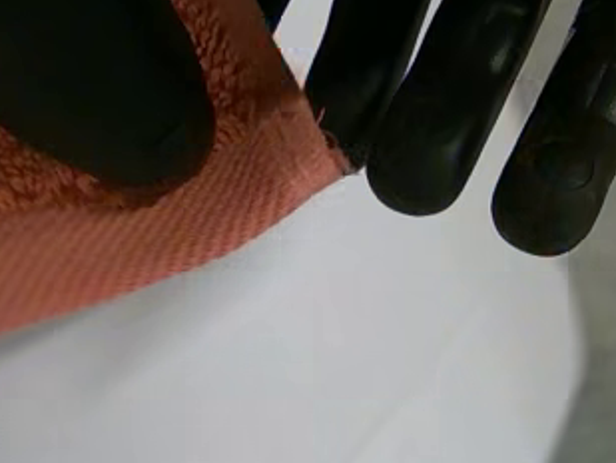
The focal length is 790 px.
what's the real distance the spot at (80,424) to the spot at (313,384)
Reply in plain English.
roughly 10.5 cm
am i right that the spot at (142,392) is further from camera than the spot at (367,312)
nope
camera to the spot at (80,424) distance pls
Reply in plain English.
It's roughly 19.0 cm from the lens.
Distance from camera: which is greater, the spot at (385,254) or the spot at (313,384)? Reply in plain English.
I think the spot at (385,254).
Which is farther from the spot the photo was taken from, the spot at (489,286) or the spot at (311,54)? Reply in plain English.
The spot at (489,286) is further away.
In the actual world, the spot at (385,254) is how far from the spot at (489,286)? Reply in plain English.
~12.6 cm
